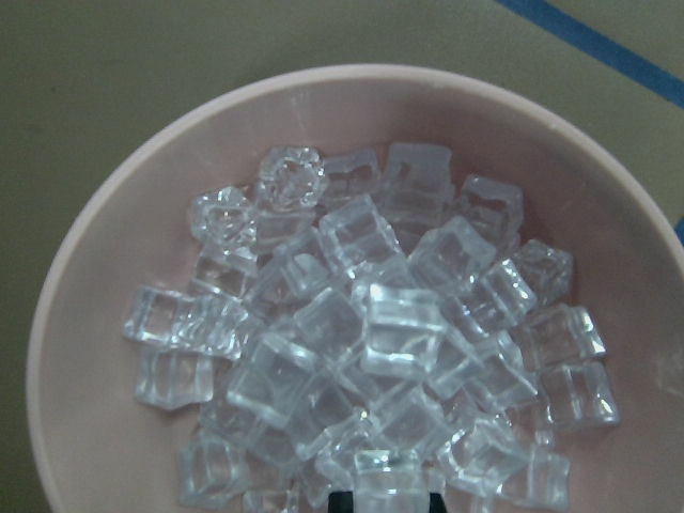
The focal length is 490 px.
Prompt: please estimate depth for the pink bowl located at <82, 321>
Give it in cm. Use a full sentence.
Response: The pink bowl located at <82, 321> lies at roughly 15.8cm from the camera.

Prompt: Let me check the distance from the pink bowl located at <82, 321> to the point at <96, 487>. Give it in cm. Use a full sentence.
Response: The direct distance between the pink bowl located at <82, 321> and the point at <96, 487> works out to 5.7cm.

Prompt: Under 14cm from the camera, the point at <24, 229>? Answer yes or no.
Response: No.

